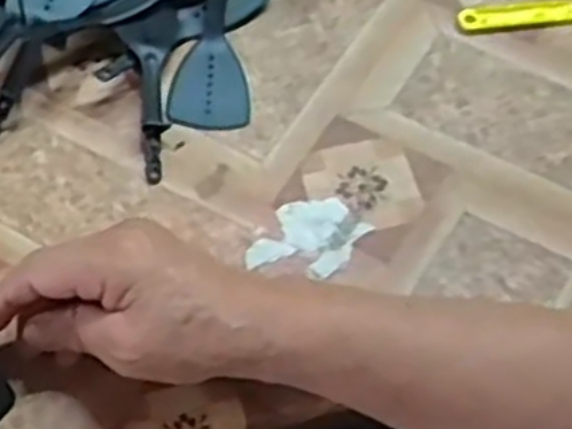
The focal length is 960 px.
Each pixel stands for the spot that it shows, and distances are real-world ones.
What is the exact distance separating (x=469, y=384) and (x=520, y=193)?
0.478ft

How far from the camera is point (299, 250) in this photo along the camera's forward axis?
54.1 centimetres

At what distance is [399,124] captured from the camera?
0.584 metres

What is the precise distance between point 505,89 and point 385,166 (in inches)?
3.60

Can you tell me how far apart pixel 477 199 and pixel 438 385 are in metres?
0.139

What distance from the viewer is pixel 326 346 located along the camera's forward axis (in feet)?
1.499

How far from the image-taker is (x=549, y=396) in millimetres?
459

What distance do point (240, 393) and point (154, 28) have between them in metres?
0.227

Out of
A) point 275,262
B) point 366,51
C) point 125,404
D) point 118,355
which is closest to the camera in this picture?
point 118,355

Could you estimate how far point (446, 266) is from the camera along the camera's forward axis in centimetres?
54.9

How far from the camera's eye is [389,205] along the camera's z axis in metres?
0.560

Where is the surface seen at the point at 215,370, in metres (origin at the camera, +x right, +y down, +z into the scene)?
(-0.034, 0.074, 0.454)

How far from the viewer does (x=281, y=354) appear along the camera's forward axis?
17.94 inches

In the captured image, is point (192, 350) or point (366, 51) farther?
point (366, 51)

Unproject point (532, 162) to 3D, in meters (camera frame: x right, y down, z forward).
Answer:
(0.138, -0.029, 0.583)

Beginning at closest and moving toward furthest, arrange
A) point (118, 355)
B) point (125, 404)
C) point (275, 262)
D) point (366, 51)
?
point (118, 355) < point (125, 404) < point (275, 262) < point (366, 51)

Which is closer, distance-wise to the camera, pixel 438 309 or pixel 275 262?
pixel 438 309

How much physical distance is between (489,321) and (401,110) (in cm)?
16.8

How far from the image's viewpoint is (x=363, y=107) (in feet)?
1.917

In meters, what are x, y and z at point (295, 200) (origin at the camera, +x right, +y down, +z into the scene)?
(0.004, -0.008, 0.555)

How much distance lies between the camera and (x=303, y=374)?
0.466 m

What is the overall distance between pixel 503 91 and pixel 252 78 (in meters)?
0.148
